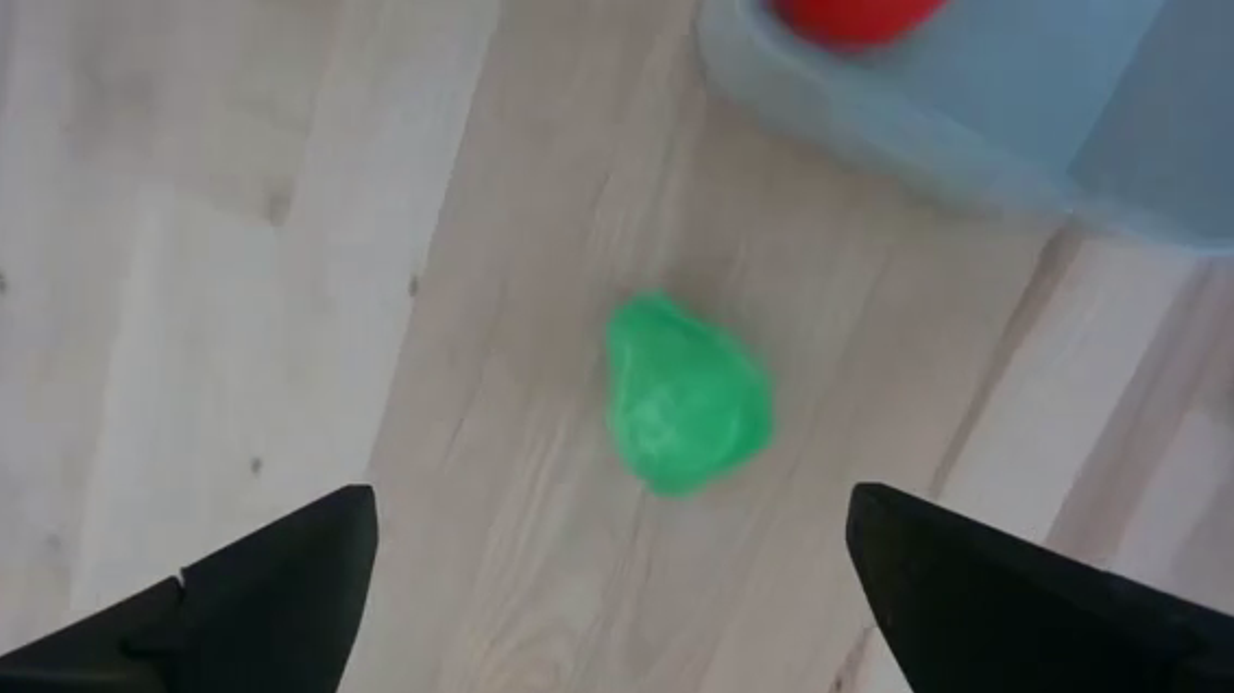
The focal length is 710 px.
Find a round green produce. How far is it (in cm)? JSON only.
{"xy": [692, 388], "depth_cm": 19.3}
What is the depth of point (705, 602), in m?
0.251
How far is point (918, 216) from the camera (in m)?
0.221
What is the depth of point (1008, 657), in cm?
7.5
